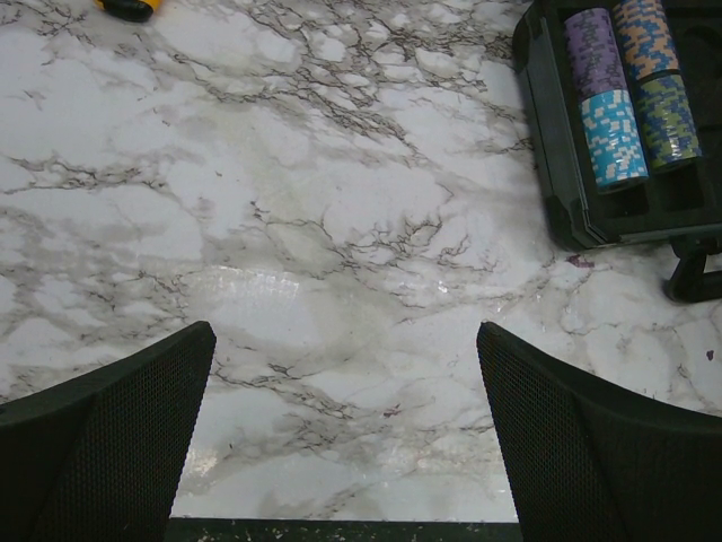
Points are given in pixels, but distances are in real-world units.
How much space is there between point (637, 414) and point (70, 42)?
0.411 meters

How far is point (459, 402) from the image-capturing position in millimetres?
338

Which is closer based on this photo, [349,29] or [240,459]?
[240,459]

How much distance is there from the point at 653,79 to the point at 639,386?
9.71 inches

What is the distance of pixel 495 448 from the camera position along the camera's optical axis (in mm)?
338

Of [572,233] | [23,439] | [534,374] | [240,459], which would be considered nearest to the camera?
[23,439]

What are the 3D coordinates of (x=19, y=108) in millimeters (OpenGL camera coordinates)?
(-244, 118, -309)

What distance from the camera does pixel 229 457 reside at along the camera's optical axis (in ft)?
0.989

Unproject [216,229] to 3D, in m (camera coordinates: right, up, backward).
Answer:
(-0.109, 0.034, -0.322)

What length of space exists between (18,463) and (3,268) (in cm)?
29.6

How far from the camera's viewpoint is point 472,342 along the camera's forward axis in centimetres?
34.6

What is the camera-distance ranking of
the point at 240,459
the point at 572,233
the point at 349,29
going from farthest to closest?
the point at 349,29
the point at 572,233
the point at 240,459

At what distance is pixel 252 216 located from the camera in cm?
32.9

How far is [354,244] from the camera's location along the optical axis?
340 millimetres

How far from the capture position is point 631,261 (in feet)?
1.263

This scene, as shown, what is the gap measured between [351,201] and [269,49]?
5.51 inches

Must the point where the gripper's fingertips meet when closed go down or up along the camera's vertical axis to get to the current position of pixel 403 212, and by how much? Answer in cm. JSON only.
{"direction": "up", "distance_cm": 6.9}

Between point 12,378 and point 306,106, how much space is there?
27.9 centimetres

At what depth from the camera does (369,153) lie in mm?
354

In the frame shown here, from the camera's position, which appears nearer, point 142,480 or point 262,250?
point 142,480

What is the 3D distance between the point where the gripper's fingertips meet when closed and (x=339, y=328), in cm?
18.1

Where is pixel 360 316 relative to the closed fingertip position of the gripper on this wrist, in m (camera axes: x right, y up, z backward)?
(0.003, -0.011, -0.184)

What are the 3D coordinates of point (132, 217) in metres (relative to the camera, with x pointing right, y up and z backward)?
(-0.165, 0.042, -0.312)

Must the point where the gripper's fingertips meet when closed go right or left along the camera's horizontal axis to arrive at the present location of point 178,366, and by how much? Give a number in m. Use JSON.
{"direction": "left", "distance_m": 0.045}

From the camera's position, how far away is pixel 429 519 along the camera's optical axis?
321 mm

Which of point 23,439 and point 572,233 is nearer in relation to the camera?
point 23,439
